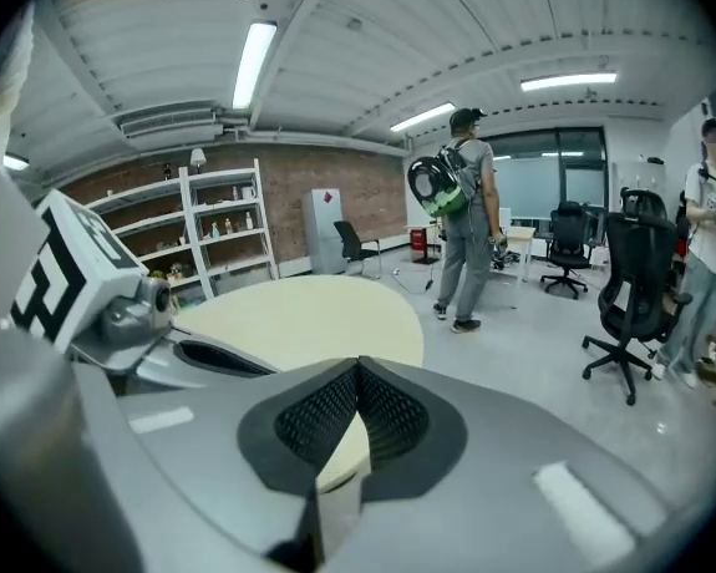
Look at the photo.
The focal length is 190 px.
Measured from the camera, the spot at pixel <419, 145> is 3.8 m away.
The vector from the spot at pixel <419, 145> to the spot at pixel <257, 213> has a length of 4.1 m.
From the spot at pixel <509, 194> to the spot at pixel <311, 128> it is 4.3 m.
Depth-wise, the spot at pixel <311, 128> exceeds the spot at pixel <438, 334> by 1.3 m.
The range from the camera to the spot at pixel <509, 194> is 3.0 m.
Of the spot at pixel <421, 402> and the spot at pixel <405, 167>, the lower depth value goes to the spot at pixel <421, 402>.
